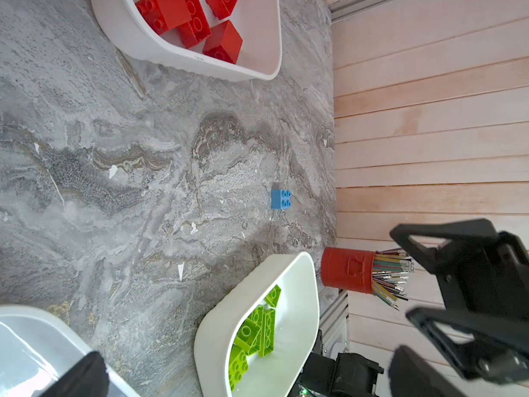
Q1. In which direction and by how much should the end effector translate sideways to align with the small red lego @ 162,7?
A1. Left 76 mm.

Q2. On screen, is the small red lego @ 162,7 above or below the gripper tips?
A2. Above.

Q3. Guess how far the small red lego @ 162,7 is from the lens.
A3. 277 mm.

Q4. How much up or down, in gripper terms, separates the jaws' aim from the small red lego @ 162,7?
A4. Up 118 mm.

